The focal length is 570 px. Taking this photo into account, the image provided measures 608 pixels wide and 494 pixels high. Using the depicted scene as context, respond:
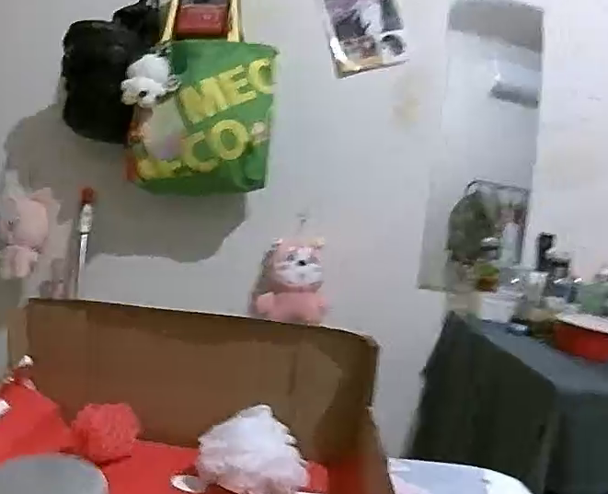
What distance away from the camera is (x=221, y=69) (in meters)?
1.27

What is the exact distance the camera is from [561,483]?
33.24 inches

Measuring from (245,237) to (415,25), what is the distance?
2.450 ft

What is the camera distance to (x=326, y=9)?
145.2 centimetres

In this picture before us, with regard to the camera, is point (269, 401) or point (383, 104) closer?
point (269, 401)

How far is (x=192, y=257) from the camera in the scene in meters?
1.48

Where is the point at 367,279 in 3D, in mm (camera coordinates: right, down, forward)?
(168, 83, 1502)

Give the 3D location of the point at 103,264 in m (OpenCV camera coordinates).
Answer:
(-0.541, 0.036, 1.477)

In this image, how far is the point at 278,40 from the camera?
1456 millimetres

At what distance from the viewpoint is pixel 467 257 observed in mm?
1506

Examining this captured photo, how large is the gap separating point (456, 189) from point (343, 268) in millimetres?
375

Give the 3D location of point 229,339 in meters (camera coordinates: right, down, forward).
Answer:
(-0.071, 0.088, 0.533)

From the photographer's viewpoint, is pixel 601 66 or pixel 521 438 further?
pixel 601 66

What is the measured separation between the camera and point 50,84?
1.44 m

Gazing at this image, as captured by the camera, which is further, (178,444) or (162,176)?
(162,176)

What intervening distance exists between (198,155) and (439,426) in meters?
0.88

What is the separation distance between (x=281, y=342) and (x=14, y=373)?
0.27 meters

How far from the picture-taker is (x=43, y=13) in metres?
1.43

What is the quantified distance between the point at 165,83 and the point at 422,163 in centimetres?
68.7

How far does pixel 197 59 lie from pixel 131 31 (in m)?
0.18

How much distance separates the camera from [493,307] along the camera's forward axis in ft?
4.67

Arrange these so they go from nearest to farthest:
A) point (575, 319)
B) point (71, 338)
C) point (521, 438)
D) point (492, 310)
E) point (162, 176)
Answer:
point (71, 338) → point (521, 438) → point (575, 319) → point (162, 176) → point (492, 310)

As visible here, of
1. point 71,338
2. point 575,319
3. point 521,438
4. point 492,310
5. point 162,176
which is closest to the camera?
point 71,338
